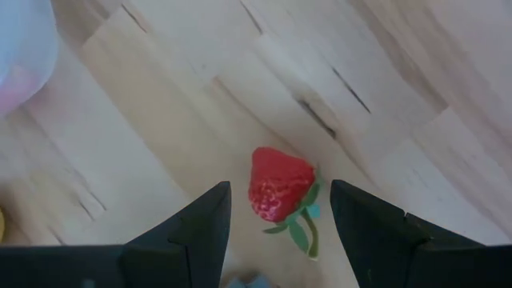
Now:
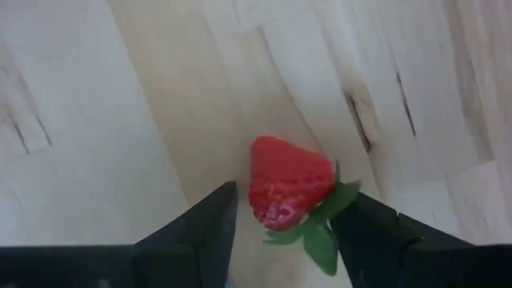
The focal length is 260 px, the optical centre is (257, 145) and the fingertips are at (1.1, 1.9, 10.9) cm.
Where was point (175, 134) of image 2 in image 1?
[181, 170]
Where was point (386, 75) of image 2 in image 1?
[325, 73]
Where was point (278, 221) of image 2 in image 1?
[270, 211]
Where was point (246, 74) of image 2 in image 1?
[217, 113]
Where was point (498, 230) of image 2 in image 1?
[481, 165]
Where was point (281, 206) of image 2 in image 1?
[271, 199]
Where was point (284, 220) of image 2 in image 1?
[274, 211]
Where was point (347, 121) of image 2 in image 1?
[309, 121]
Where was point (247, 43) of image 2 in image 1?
[211, 90]
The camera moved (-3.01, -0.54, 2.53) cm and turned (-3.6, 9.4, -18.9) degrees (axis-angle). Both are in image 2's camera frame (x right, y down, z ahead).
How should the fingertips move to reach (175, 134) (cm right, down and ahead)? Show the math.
In image 1: (181, 170)
Lens distortion: small
With the camera's turn undone = (181, 170) rotated by (3.6, -9.4, 18.9) degrees = (131, 120)
Parallax in x = 131 - 175 = -44 px
Pixels from centre = 131 - 257 = -126 px
Depth = (focal length * move right - pixels from centre * move ahead) / parallax = (260 * (-3.01) - (-126) * 2.53) / (-44) = (-782.6 - (-318.78)) / (-44) = -463.82 / (-44) = 10.5 cm
Right of the camera = (x - centre x) * depth / focal length = (175 - 257) * 10.5 / 260 = -3.3 cm
Down from the camera = (y - centre y) * depth / focal length = (134 - 145) * 10.5 / 260 = -0.4 cm
Offset = (right, down, depth) - fingertips = (-3.3, -0.4, 10.5) - (1.1, 1.9, 10.9) = (-4.4, -2.3, -0.4) cm
Between the fingers? no
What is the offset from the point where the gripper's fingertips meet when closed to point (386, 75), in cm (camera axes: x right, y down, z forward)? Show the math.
In image 1: (325, 73)
Lens distortion: small
With the camera's turn undone = (325, 73) rotated by (3.6, -9.4, 18.9) degrees = (304, 77)
Parallax in x = 304 - 386 = -82 px
Pixels from centre = 304 - 257 = 47 px
Depth = (focal length * move right - pixels from centre * move ahead) / parallax = (260 * (-3.01) - 47 * 2.53) / (-82) = (-782.6 - 118.91) / (-82) = -901.51 / (-82) = 11.0 cm
Right of the camera = (x - centre x) * depth / focal length = (386 - 257) * 11.0 / 260 = 5.5 cm
Down from the camera = (y - centre y) * depth / focal length = (75 - 145) * 11.0 / 260 = -3.0 cm
Offset = (right, down, depth) - fingertips = (5.5, -3.0, 11.0) - (1.1, 1.9, 10.9) = (4.4, -4.9, 0.1) cm
Between the fingers? no
